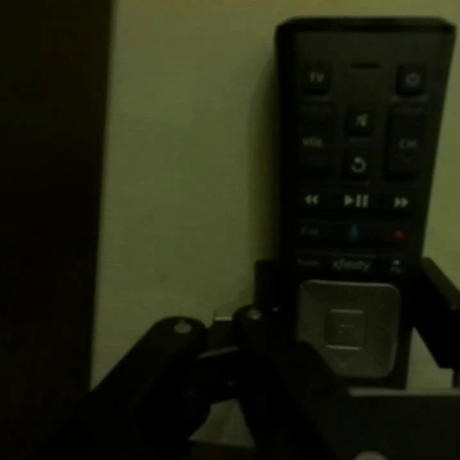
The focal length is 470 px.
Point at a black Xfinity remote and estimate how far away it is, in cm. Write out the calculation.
Pixel: (362, 66)
Edge pixels: (280, 153), (435, 153)
Size in pixels = 435 - 280 = 155 px
True size ≈ 4.4 cm
Distance = focal length × true size / size in pixels = 470 × 4.4 / 155 = 13.3 cm
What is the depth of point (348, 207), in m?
0.137
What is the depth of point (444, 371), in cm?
18.1
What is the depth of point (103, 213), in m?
0.165
